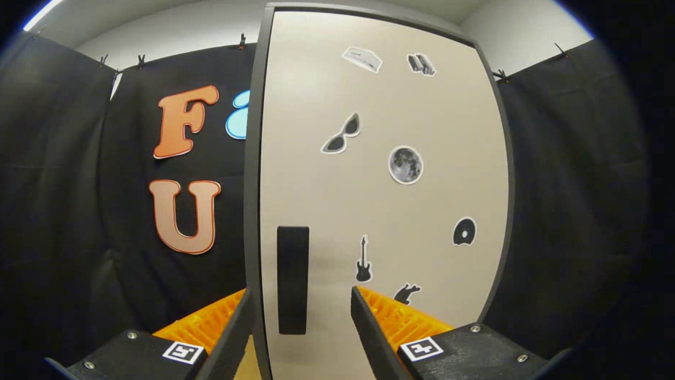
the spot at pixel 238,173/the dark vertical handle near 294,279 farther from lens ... the spot at pixel 238,173
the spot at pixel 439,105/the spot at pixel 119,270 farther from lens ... the spot at pixel 119,270
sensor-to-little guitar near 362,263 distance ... 0.246 meters
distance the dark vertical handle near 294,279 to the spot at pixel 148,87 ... 1.070 meters
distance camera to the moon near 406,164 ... 0.255 meters
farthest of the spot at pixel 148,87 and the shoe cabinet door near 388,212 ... the spot at pixel 148,87
